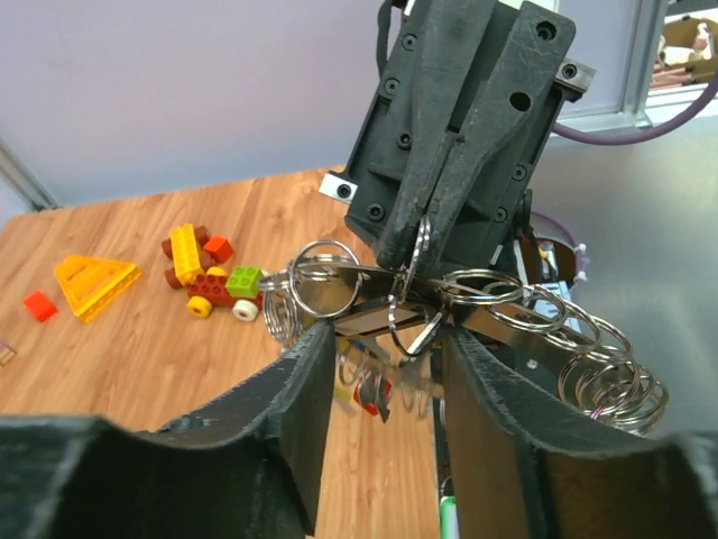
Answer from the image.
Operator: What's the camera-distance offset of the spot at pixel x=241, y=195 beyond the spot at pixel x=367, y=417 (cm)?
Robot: 29.8 cm
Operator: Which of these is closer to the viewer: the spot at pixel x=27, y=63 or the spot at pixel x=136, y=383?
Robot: The spot at pixel x=136, y=383
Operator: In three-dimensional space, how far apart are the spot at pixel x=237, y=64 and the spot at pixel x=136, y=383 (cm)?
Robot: 46.0 cm
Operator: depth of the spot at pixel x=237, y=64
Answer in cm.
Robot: 71.8 cm
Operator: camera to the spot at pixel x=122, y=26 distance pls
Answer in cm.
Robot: 69.0 cm
